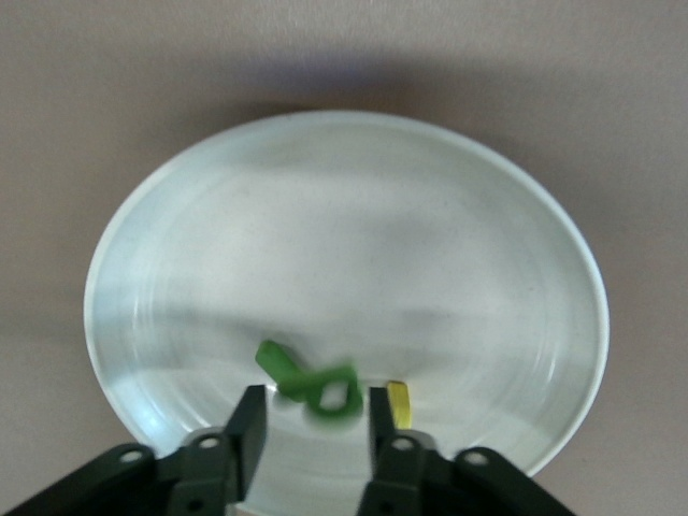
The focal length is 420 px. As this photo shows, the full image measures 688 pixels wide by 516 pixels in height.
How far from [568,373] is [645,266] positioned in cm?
5.2

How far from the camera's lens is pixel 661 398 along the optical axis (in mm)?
190

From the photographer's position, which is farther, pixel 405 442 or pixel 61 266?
pixel 61 266

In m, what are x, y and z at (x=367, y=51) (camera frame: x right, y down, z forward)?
(0.007, -0.067, 0.134)

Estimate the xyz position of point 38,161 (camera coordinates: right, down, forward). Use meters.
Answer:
(-0.118, -0.037, 0.157)

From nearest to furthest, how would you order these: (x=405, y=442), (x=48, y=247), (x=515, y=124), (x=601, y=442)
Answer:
(x=405, y=442), (x=515, y=124), (x=48, y=247), (x=601, y=442)

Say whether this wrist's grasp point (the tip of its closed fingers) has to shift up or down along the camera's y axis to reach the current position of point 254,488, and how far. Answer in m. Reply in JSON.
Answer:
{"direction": "down", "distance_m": 0.055}

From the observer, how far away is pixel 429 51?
0.436 feet

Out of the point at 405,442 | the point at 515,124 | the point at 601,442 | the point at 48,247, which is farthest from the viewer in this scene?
the point at 601,442

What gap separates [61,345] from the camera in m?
0.197

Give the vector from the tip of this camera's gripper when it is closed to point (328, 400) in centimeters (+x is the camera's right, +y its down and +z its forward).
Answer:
(0.2, 0.5, 2.7)

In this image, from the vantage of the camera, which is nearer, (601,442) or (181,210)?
(181,210)

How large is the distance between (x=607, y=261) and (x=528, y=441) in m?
0.084

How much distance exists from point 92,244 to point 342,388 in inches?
4.82

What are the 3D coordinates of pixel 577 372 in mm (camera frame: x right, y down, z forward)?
(90, 44, 161)

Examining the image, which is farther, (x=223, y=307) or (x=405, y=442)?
(x=223, y=307)

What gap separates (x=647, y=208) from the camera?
151mm

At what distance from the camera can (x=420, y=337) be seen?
6.96 inches

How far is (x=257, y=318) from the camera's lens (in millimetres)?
177

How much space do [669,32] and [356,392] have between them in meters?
0.164

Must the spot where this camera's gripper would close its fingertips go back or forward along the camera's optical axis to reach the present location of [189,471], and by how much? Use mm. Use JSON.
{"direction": "back", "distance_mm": 59}

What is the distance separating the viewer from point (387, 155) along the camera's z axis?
13.9 cm

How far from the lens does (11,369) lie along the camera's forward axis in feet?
0.675

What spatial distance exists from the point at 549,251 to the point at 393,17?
9.3 cm

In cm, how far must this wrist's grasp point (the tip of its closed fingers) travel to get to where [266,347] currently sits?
3.6

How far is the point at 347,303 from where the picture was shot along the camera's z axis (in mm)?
172

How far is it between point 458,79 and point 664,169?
8.0cm
